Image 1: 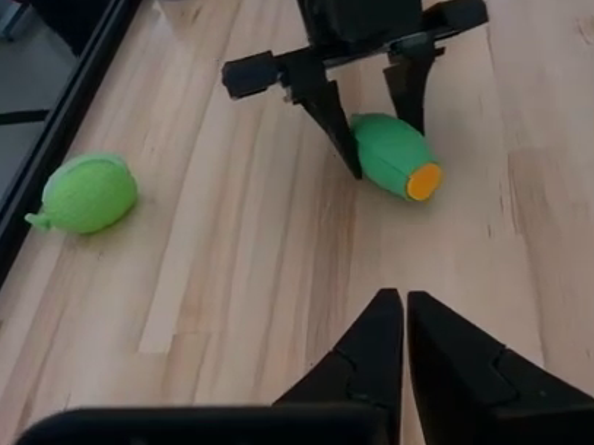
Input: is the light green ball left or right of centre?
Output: left
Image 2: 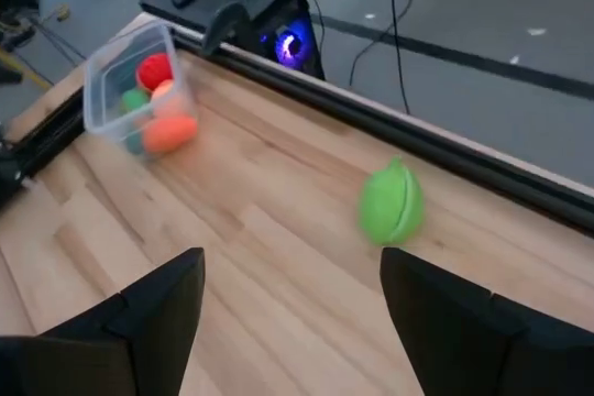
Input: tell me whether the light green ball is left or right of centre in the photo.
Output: right
